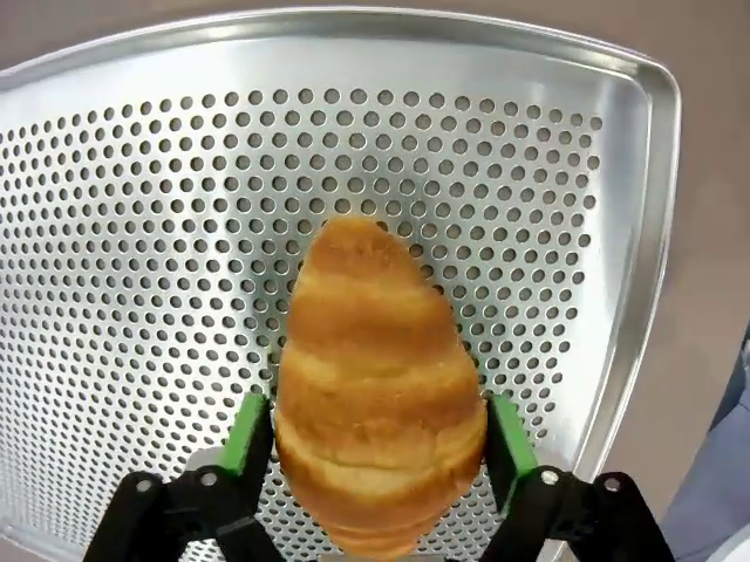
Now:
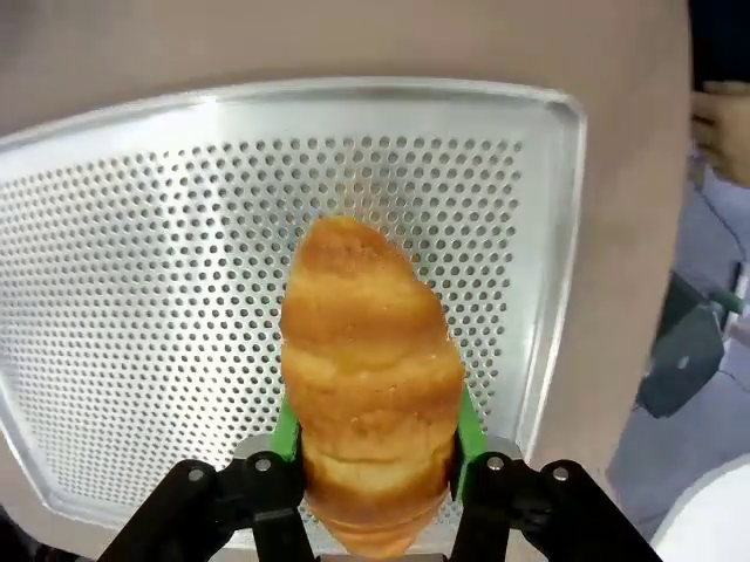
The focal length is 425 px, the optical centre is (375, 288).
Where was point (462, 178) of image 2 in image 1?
[522, 159]
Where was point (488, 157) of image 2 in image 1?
[557, 133]
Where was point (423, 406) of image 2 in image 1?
moved
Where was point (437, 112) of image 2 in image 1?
[491, 64]
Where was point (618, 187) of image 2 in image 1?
[711, 191]
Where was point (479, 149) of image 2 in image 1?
[547, 120]
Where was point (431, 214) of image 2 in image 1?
[478, 207]
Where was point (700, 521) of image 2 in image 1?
out of view
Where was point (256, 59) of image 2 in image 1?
out of view
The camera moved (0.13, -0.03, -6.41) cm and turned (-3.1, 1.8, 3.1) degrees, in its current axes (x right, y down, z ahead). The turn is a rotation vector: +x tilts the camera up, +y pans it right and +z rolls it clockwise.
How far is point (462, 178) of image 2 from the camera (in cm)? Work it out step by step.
Same point in image 1: (522, 159)
Lens distortion: too large to triangulate
Estimated depth ~ 19.4 cm
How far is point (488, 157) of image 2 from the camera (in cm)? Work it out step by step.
Same point in image 1: (557, 133)
Lens distortion: too large to triangulate
Estimated depth ~ 19.0 cm
